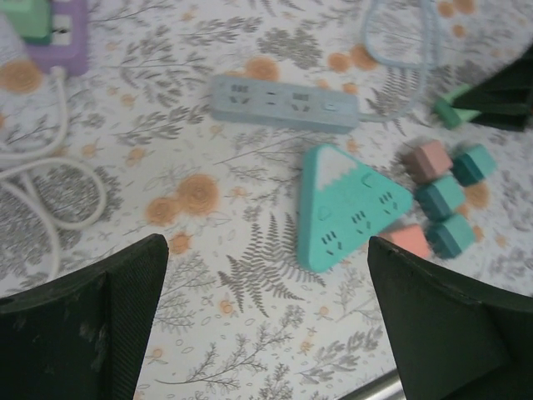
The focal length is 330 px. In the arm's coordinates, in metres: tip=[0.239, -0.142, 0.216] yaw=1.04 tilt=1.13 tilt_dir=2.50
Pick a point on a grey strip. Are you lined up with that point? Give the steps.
Grey strip: pixel (283, 103)
Spot straight below the gripper: (223, 264)
Gap right in the image ~ 0.057 m
Gap up in the image ~ 0.176 m
Image right, in the arm's axes = (cos(yaw), sin(yaw)) = (cos(1.04), sin(1.04)) = (0.506, 0.862)
Image up, in the arm's axes = (-sin(yaw), cos(yaw)) = (-0.862, 0.506)
Move = gap right * image right + gap up * image up = 0.057 * (0.506, 0.862) + 0.176 * (-0.862, 0.506) = (-0.123, 0.138) m
Target = tip + move = (0.239, -0.142) + (-0.123, 0.138) = (0.116, -0.004) m
Distance to move = sqrt((-0.123)**2 + 0.138**2) = 0.185 m
Lined up (within 0.02 m)? 0.185 >= 0.02, so no
